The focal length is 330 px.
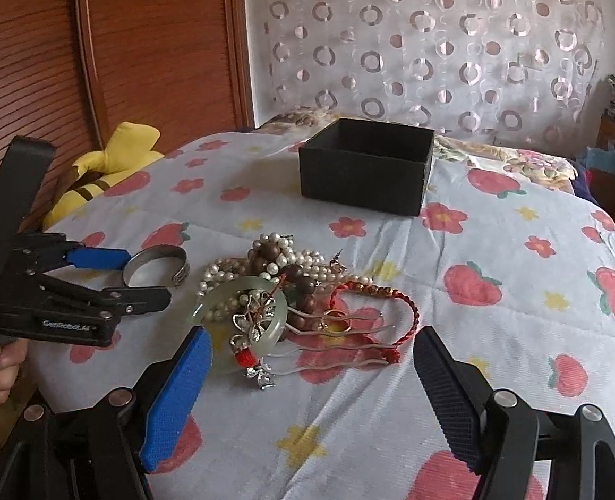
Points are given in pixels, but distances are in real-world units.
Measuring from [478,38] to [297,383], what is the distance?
2.129 metres

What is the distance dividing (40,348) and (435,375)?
0.897ft

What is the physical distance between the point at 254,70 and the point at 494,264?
7.879ft

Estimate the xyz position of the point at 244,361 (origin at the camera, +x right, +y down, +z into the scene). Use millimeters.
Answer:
(-34, 58, 164)

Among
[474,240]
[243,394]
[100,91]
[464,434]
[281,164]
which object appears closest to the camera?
[464,434]

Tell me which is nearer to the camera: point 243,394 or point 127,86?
point 243,394

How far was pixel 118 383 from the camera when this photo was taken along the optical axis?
0.172m

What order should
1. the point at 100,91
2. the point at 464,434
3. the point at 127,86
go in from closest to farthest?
the point at 464,434, the point at 100,91, the point at 127,86

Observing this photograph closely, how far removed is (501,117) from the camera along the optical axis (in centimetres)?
169.3

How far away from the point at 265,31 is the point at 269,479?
97.61 inches

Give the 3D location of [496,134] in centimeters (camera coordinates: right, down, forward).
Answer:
(122.1, -75.0, 177.1)

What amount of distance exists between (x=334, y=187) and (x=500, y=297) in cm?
18.8

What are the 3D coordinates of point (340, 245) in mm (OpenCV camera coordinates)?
(28, -4, 280)

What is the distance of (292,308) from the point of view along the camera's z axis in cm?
20.6

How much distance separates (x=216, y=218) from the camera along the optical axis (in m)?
0.323

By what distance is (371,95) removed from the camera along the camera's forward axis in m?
1.977

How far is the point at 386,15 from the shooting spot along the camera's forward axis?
1.606 metres

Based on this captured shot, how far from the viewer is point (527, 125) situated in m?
1.614

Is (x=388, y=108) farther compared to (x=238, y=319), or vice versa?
(x=388, y=108)

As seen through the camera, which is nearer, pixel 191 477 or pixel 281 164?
pixel 191 477

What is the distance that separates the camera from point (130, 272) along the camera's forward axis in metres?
0.257

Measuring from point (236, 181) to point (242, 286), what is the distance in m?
0.214

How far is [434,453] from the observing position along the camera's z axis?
5.29 inches
